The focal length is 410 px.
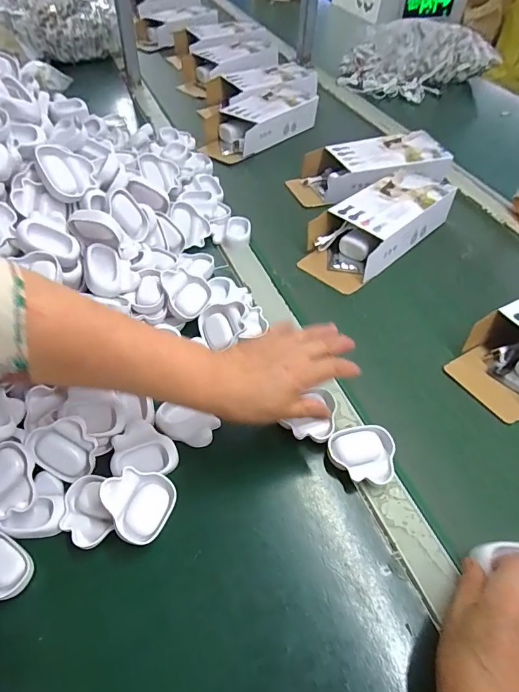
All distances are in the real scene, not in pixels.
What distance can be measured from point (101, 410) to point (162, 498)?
0.107 m

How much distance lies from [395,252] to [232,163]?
0.375 meters

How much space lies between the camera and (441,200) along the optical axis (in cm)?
64.4

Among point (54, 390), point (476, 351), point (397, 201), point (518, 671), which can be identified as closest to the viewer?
point (518, 671)

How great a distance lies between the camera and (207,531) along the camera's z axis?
0.341 metres

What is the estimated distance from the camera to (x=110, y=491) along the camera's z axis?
0.329 meters

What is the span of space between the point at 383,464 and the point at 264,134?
0.666 metres

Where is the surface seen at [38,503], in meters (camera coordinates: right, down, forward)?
(-0.200, 0.144, 0.339)

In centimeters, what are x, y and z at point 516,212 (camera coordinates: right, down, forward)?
(38.9, -19.1, 70.3)

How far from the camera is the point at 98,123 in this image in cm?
77.3

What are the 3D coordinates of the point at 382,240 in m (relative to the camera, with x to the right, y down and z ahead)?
(0.156, -0.126, 0.576)

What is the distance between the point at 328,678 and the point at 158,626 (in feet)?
0.445

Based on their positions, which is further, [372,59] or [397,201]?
[372,59]

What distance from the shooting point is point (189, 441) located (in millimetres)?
402

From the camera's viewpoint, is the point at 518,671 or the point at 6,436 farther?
the point at 6,436

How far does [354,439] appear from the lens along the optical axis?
1.314 ft

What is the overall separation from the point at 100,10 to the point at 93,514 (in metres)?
1.193

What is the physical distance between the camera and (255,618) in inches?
11.65

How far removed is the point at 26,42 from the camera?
3.436ft

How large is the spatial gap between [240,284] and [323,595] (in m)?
0.397

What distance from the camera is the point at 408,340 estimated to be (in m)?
0.528

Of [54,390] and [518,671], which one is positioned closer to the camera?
[518,671]

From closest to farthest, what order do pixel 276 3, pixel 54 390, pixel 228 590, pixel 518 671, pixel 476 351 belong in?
pixel 518 671 → pixel 228 590 → pixel 54 390 → pixel 476 351 → pixel 276 3
